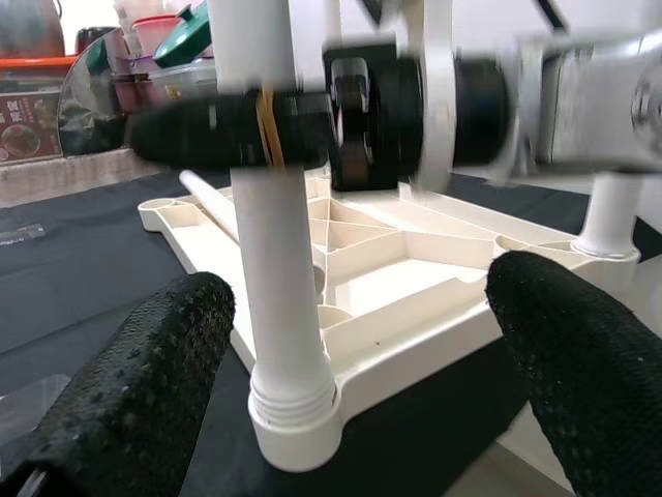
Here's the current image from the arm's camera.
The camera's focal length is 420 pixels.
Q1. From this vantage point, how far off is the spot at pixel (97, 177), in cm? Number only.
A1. 118.1

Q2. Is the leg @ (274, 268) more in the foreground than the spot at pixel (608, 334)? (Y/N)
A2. N.

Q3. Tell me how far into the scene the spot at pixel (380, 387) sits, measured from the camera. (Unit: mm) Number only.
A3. 275

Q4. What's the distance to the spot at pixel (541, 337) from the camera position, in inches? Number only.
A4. 3.1

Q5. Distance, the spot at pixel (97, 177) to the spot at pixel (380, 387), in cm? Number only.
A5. 118.5

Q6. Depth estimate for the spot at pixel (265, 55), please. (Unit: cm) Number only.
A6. 17.5

